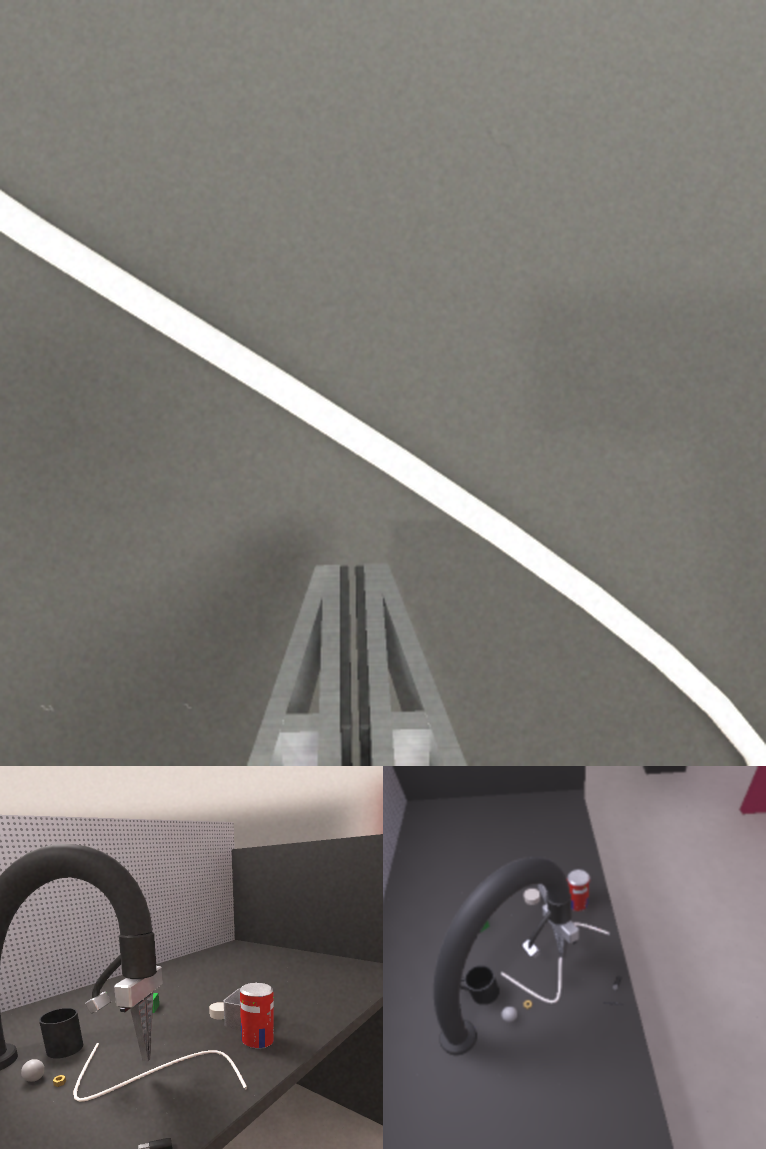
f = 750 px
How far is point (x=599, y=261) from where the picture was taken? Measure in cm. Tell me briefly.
The distance between the lens and point (x=599, y=261) is 13.1 cm.
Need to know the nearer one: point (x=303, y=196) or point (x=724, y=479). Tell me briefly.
Weighing point (x=303, y=196) against point (x=724, y=479) for camera distance, the nearer is point (x=303, y=196).
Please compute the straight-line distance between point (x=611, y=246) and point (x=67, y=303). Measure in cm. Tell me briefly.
The distance from point (x=611, y=246) to point (x=67, y=303) is 9.7 cm.
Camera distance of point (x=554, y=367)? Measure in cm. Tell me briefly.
In this image, the depth of point (x=554, y=367) is roughly 14.0 cm.
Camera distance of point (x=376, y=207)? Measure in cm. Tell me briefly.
From the lens, point (x=376, y=207) is about 12.7 cm away.
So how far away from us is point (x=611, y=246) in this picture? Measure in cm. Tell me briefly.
Point (x=611, y=246) sits 13.0 cm from the camera.
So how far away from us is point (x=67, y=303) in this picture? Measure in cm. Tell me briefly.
The z-distance from the camera to point (x=67, y=303) is 13.5 cm.
